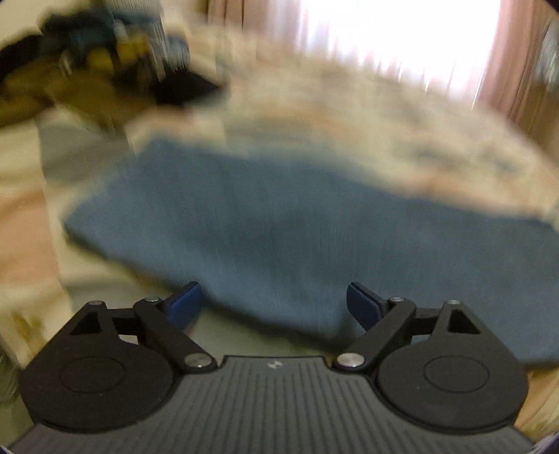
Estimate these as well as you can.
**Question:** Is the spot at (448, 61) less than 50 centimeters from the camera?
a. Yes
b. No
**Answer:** b

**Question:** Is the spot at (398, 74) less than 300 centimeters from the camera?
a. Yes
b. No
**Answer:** a

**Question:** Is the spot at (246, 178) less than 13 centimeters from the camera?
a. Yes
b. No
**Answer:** b

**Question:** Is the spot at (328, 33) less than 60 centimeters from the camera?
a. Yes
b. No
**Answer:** b

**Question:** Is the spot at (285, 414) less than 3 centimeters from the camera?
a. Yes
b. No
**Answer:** b

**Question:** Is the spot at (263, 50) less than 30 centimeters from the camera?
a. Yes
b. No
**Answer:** b

